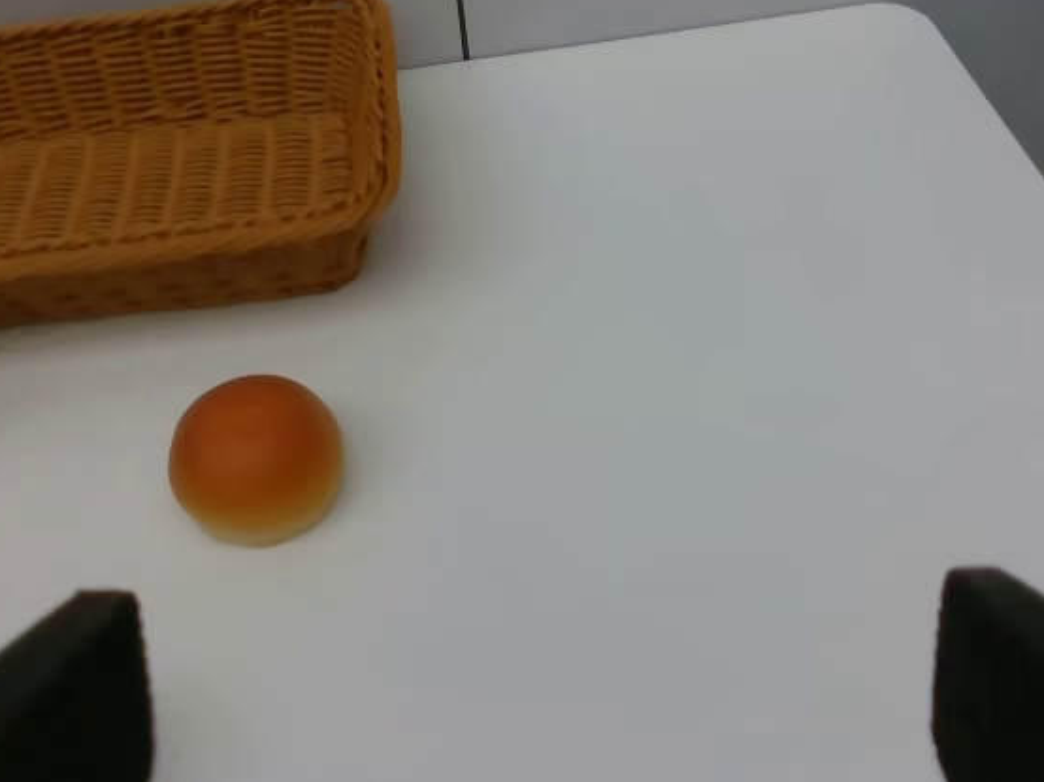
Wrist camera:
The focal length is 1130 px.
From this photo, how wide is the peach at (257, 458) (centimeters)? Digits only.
6.5
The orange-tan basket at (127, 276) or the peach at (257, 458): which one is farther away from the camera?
orange-tan basket
